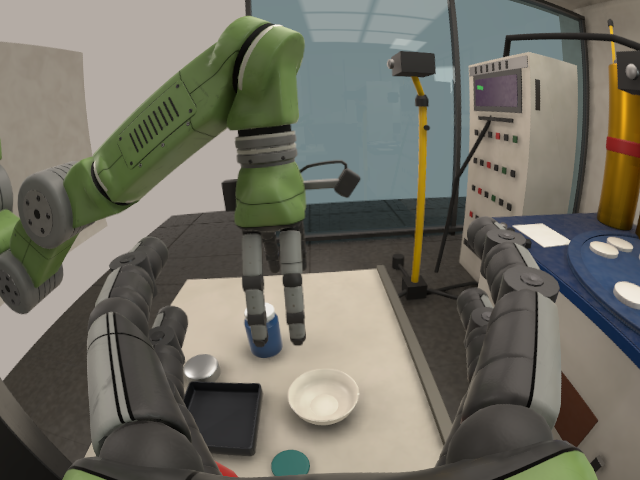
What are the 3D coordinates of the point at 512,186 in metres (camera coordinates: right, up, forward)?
(1.319, 0.366, 1.832)

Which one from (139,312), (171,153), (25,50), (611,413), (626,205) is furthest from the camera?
(25,50)

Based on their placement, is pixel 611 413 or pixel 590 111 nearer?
pixel 611 413

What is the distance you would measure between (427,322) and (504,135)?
1.420 meters

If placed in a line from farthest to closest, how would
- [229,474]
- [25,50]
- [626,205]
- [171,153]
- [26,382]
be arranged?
[25,50] > [26,382] > [626,205] > [171,153] > [229,474]

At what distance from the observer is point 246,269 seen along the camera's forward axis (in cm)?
27.7

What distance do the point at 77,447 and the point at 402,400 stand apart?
1732 millimetres

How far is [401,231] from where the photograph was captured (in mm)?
3358

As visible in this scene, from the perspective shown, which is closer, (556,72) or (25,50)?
(556,72)

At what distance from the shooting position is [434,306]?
2.205m

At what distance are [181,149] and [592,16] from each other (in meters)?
5.016

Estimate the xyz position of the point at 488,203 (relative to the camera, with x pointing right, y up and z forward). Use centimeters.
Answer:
(132.2, 28.6, 218.9)

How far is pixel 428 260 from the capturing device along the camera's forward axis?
290.3cm

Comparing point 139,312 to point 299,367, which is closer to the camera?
point 139,312

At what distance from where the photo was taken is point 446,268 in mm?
2727

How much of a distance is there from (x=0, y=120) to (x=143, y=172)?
4444mm

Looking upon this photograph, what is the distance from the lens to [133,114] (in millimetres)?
255

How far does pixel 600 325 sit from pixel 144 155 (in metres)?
1.274

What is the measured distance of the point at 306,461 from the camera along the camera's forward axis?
0.484m

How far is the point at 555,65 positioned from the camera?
1.364m

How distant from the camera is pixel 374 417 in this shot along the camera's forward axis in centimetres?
58.1

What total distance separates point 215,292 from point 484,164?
84.90 inches

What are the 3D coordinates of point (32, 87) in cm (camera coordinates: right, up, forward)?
(-398.1, 211.2, 261.4)
